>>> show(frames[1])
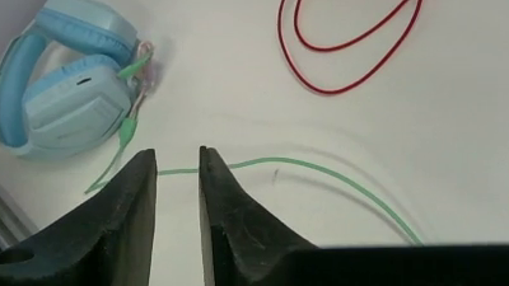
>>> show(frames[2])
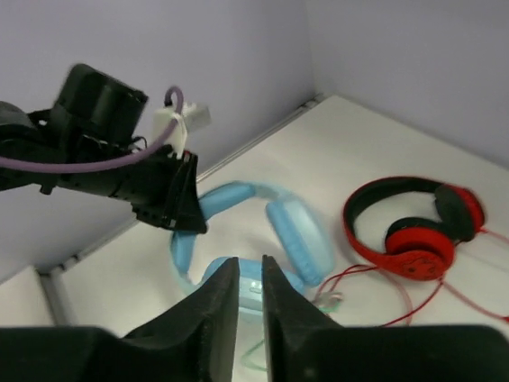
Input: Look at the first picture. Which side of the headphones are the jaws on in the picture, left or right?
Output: right
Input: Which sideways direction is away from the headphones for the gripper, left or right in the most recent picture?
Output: left
